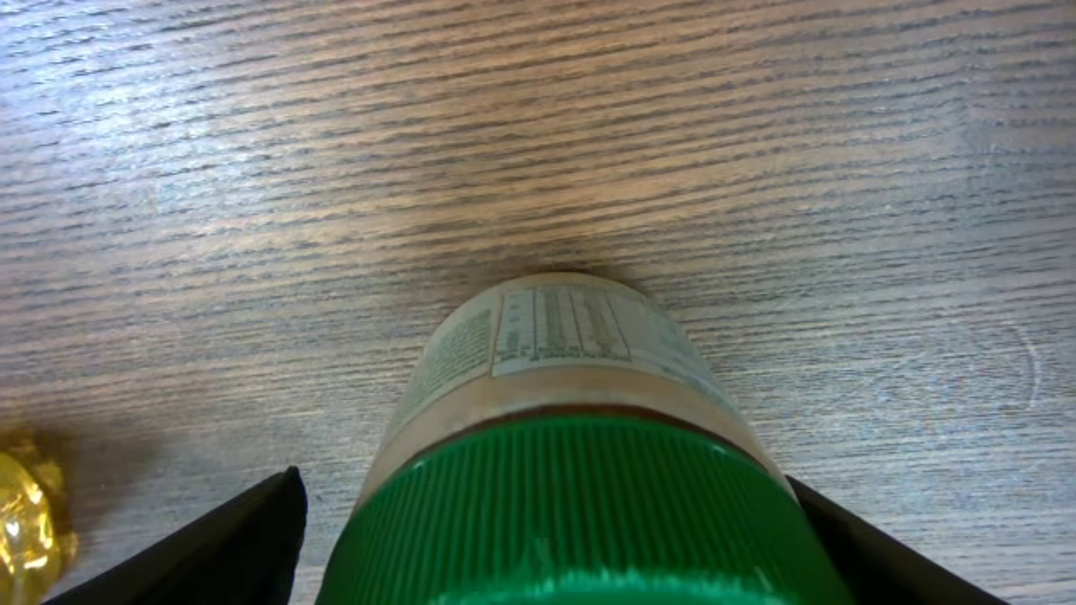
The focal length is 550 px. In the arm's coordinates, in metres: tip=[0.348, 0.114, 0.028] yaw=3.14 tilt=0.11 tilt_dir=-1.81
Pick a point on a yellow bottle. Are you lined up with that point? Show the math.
Yellow bottle: at (36, 538)
Going straight down, the gripper lands at: (528, 393)
Error right in the picture ≈ -0.126 m
Error up in the picture ≈ -0.039 m
Picture right, in the arm's axes = (cos(yaw), sin(yaw)) = (cos(3.14), sin(3.14)) = (-1.000, 0.002)
Picture up, in the arm's axes = (-sin(yaw), cos(yaw)) = (-0.002, -1.000)
Move = error right · picture right + error up · picture up = -0.126 · (-1.000, 0.002) + (-0.039) · (-0.002, -1.000) = (0.126, 0.039) m
New position = tip + move = (0.348, 0.114) + (0.126, 0.039) = (0.474, 0.153) m
Length of the move = √(0.126² + 0.039²) = 0.132 m
Lined up (within 0.02 m)? 0.132 ≥ 0.02, so no
